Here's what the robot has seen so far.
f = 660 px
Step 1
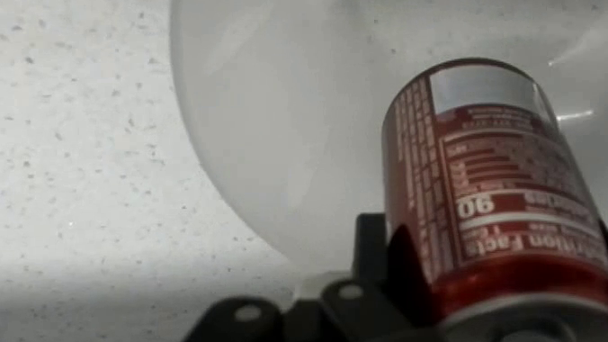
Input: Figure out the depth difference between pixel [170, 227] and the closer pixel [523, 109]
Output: 7 inches
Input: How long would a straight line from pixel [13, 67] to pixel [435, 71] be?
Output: 7 inches
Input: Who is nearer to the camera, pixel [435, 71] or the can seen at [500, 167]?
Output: The can seen at [500, 167]
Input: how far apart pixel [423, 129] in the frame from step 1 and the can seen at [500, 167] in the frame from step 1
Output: 1 inch
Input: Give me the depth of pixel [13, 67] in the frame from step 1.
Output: 11 inches
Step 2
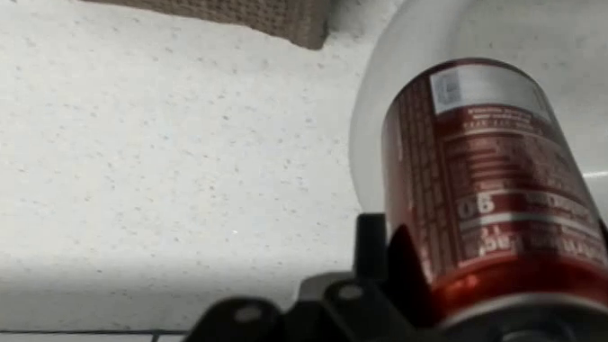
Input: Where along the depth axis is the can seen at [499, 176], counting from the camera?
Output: 6 inches
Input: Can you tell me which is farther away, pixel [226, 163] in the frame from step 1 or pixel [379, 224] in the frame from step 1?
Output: Pixel [226, 163] in the frame from step 1
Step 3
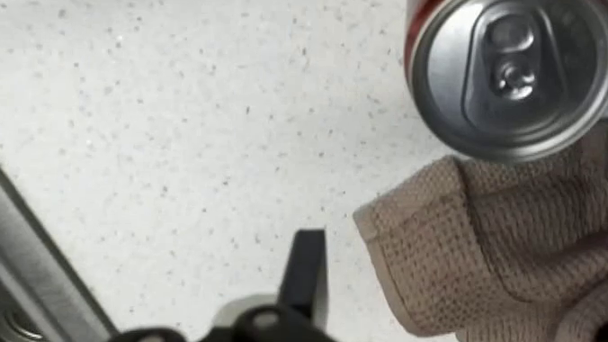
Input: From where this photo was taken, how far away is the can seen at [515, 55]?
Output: 6 inches
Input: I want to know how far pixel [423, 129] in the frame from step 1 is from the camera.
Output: 7 inches
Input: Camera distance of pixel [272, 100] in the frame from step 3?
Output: 12 inches
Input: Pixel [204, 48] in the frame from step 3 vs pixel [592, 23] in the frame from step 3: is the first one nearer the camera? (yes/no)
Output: No
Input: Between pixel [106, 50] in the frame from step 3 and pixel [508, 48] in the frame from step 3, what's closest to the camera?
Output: Pixel [508, 48] in the frame from step 3
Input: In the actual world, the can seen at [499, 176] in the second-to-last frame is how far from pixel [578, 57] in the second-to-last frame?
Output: 9 inches
